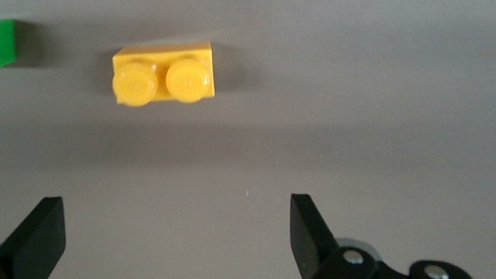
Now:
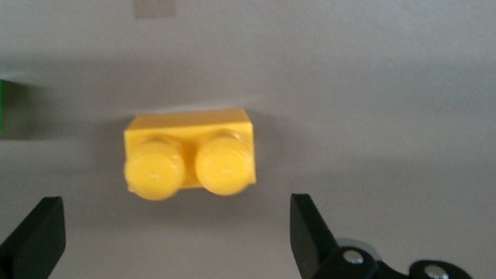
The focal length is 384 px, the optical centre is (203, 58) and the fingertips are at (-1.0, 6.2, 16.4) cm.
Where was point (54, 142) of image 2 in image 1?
[59, 68]
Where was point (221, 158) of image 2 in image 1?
[185, 74]
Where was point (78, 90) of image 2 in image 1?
[76, 26]
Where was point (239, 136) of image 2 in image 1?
[201, 59]
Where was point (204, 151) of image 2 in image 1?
[173, 69]
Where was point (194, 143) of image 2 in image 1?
[166, 64]
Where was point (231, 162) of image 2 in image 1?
[192, 77]
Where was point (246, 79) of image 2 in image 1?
[211, 17]
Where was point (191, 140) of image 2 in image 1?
[163, 62]
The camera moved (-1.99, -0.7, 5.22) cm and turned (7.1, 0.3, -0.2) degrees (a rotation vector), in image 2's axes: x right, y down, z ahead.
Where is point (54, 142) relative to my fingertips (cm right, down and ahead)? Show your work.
Same point in image 1: (59, 68)
Lens distortion: small
Without the rotation = (59, 68) rotated by (-7.1, -0.3, 0.2) degrees = (55, 116)
Parallax in y = 116 − 142 = -26 px
Pixels from centre = 116 − 58 = 58 px
Depth = (focal length × move down − pixels from centre × move ahead) ÷ parallax = (384 × (-0.7) − 58 × 5.22) ÷ (-26) = (-268.8 − 302.76) ÷ (-26) = -571.56 ÷ (-26) = 22.0 cm
Right of the camera = (x − centre x) × depth ÷ focal length = (54 − 203) × 22.0 ÷ 384 = -8.5 cm
Down from the camera = (y − centre y) × depth ÷ focal length = (142 − 58) × 22.0 ÷ 384 = 4.8 cm
From the fingertips = (right, down, depth) − fingertips = (-8.5, 4.8, 22.0) − (-1.0, 6.2, 16.4) = (-7.5, -1.4, 5.6) cm
Between the fingers? no
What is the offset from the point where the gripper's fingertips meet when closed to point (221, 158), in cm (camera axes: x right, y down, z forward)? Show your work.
Same point in image 1: (185, 74)
Lens distortion: small
Without the rotation = (185, 74) rotated by (-7.1, -0.3, 0.2) degrees = (183, 122)
Parallax in x = 183 − 221 = -38 px
Pixels from centre = 183 − 203 = -20 px
Depth = (focal length × move right − pixels from centre × move ahead) ÷ parallax = (384 × (-1.99) − (-20) × 5.22) ÷ (-38) = (-764.16 − (-104.4)) ÷ (-38) = -659.76 ÷ (-38) = 17.4 cm
Right of the camera = (x − centre x) × depth ÷ focal length = (221 − 203) × 17.4 ÷ 384 = 0.8 cm
Down from the camera = (y − centre y) × depth ÷ focal length = (158 − 58) × 17.4 ÷ 384 = 4.5 cm
From the fingertips = (right, down, depth) − fingertips = (0.8, 4.5, 17.4) − (-1.0, 6.2, 16.4) = (1.8, -1.7, 1.0) cm
Between the fingers? maybe
